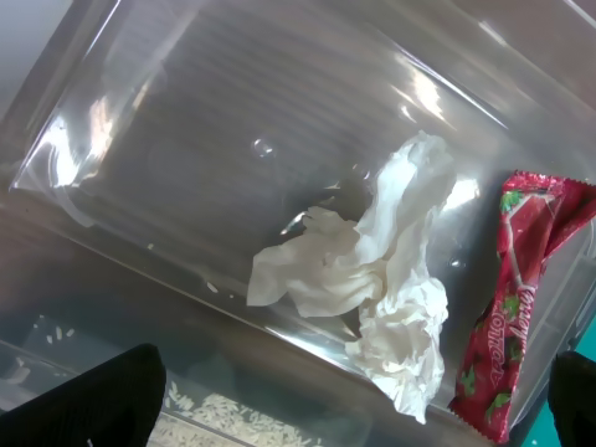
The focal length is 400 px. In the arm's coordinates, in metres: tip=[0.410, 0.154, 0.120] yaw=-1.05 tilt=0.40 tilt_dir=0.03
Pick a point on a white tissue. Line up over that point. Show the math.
White tissue: at (350, 266)
Where the gripper would land: (319, 282)
Gap right in the picture ≈ 0.012 m
Gap up in the picture ≈ 0.008 m
Picture right, in the arm's axes = (cos(yaw), sin(yaw)) = (cos(-1.05), sin(-1.05)) = (0.498, -0.867)
Picture up, in the arm's axes = (-sin(yaw), cos(yaw)) = (0.867, 0.498)
Move = gap right * picture right + gap up * picture up = 0.012 * (0.498, -0.867) + 0.008 * (0.867, 0.498) = (0.013, -0.006) m
New position = tip + move = (0.410, 0.154) + (0.013, -0.006) = (0.423, 0.148) m
Distance to move = sqrt(0.013^2 + (-0.006)^2) = 0.014 m
Lined up before the move (within 0.02 m)? 0.014 < 0.02, so yes
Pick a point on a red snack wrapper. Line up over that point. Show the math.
Red snack wrapper: at (549, 204)
Where the gripper would land: (319, 282)
Gap right in the picture ≈ 0.125 m
Gap up in the picture ≈ 0.032 m
Picture right, in the arm's axes = (cos(yaw), sin(yaw)) = (cos(-1.05), sin(-1.05)) = (0.498, -0.867)
Picture up, in the arm's axes = (-sin(yaw), cos(yaw)) = (0.867, 0.498)
Move = gap right * picture right + gap up * picture up = 0.125 * (0.498, -0.867) + 0.032 * (0.867, 0.498) = (0.090, -0.092) m
New position = tip + move = (0.410, 0.154) + (0.090, -0.092) = (0.500, 0.062) m
Distance to move = sqrt(0.090^2 + (-0.092)^2) = 0.129 m
Lined up before the move (within 0.02 m)? 0.129 >= 0.02, so no
